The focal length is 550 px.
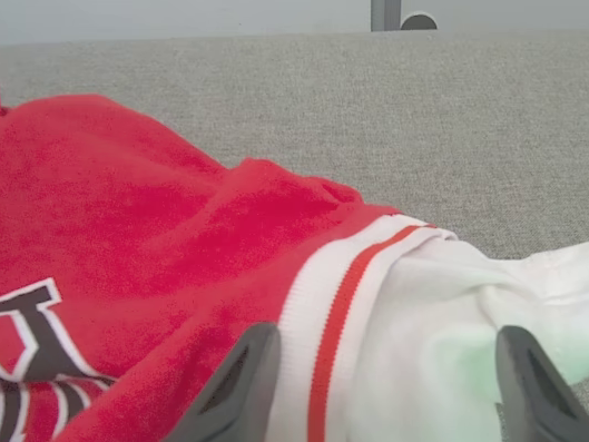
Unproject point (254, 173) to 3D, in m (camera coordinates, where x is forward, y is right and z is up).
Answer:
(0.169, -0.012, 0.014)

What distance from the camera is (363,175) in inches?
9.57

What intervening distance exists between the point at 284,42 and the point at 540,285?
27.7cm

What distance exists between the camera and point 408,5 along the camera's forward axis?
0.628m

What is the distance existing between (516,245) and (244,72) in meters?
0.189

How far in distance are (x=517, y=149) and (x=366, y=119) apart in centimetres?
7.6

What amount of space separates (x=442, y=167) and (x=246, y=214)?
0.388 feet

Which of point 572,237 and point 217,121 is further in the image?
point 217,121

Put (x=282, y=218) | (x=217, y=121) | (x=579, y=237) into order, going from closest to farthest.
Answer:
(x=282, y=218)
(x=579, y=237)
(x=217, y=121)

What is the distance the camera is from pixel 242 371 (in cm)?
9.2

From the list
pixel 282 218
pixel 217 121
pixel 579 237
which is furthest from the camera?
pixel 217 121

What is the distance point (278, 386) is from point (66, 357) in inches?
2.10

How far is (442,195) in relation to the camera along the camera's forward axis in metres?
0.231

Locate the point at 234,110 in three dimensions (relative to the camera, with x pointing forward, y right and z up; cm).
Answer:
(28.7, -3.0, 5.5)

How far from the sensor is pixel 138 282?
0.151 metres

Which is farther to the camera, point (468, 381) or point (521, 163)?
point (521, 163)

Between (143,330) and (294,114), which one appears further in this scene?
(294,114)

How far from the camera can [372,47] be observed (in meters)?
0.349

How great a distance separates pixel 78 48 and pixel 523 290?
1.097ft

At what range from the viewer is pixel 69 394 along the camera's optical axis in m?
0.131

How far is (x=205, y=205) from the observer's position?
166mm

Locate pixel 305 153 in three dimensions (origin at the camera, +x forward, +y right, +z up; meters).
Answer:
(0.257, 0.005, 0.031)

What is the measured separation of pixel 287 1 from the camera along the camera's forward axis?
1.913ft
